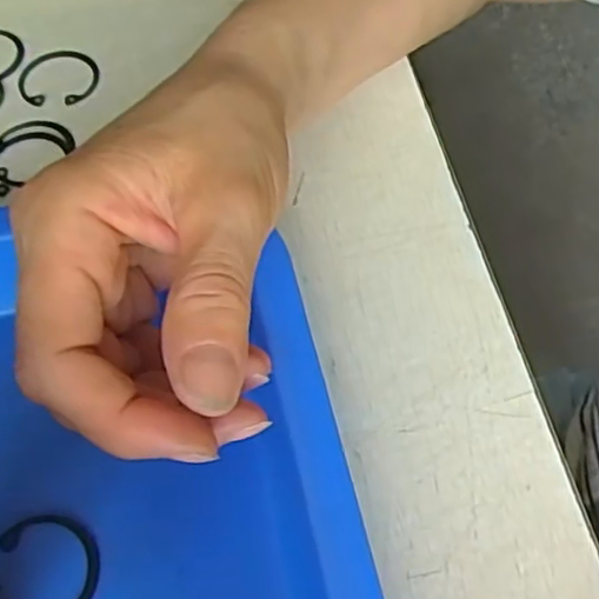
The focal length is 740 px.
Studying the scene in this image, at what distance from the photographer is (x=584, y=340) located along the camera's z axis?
105.1 cm

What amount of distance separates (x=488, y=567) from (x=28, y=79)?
0.280m

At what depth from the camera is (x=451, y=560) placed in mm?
229

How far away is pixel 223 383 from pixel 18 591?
114 millimetres

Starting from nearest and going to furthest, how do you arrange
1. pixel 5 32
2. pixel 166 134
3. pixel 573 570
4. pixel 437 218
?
pixel 166 134 → pixel 573 570 → pixel 437 218 → pixel 5 32

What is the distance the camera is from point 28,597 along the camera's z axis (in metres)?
0.227

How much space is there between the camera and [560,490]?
0.784 ft

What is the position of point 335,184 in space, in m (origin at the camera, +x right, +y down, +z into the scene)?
(0.015, -0.048, 0.307)

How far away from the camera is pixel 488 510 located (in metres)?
0.237

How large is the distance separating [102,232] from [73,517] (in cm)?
10.3

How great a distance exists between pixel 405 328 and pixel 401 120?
10.3 centimetres

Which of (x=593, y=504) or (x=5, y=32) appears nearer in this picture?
(x=593, y=504)

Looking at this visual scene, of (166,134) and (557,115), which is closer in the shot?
(166,134)

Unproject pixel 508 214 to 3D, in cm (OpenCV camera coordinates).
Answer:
(34.3, -13.9, 120.9)

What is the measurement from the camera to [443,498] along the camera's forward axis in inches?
9.46

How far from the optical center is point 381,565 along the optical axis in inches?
9.02

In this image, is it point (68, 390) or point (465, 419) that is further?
point (465, 419)

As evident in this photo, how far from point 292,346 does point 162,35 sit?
0.199 m

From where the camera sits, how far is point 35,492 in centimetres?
24.1

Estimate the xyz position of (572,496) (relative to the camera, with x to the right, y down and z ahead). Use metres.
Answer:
(0.089, 0.064, 0.238)

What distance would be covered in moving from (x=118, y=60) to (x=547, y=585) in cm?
28.3

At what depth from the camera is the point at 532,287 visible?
1128 millimetres

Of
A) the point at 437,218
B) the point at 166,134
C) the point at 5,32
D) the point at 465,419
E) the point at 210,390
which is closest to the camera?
the point at 210,390
